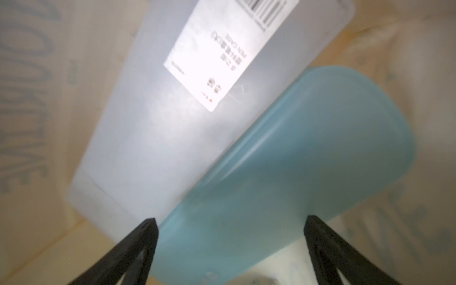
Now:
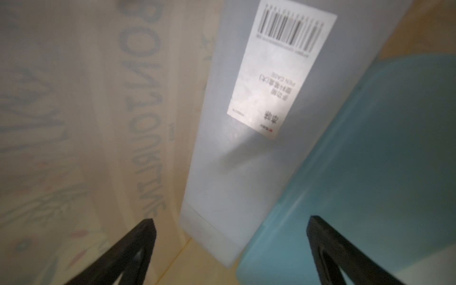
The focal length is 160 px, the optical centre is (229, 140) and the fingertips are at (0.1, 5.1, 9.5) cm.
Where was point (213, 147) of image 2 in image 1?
[136, 103]
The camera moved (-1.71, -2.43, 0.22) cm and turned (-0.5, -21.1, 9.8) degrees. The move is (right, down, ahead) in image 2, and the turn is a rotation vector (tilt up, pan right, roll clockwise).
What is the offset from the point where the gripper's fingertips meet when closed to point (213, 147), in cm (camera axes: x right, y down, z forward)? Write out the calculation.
In image 1: (136, 103)
Lens distortion: small, but non-square pixels can throw off triangulation
Depth by eye ≈ 13.1 cm
Right of the camera = (x - centre x) * depth / focal length = (213 - 229) * 13.1 / 160 = -1.3 cm
Down from the camera = (y - centre y) * depth / focal length = (147 - 140) * 13.1 / 160 = 0.6 cm
Offset = (right, down, depth) - fingertips = (-1.3, 0.6, 13.1) - (0.1, 5.1, 9.5) = (-1.4, -4.5, 3.6) cm
Would the fingertips close on that exact spot? no
